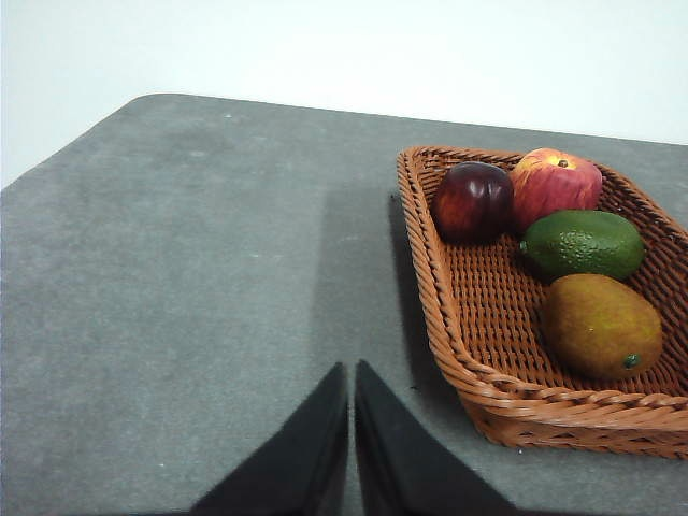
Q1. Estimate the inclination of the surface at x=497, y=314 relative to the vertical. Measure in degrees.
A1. 89°

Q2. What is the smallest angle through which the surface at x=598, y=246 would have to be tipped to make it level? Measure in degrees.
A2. 47°

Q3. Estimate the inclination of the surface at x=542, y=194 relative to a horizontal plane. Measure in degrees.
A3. 68°

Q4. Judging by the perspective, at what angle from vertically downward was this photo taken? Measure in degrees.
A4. 57°

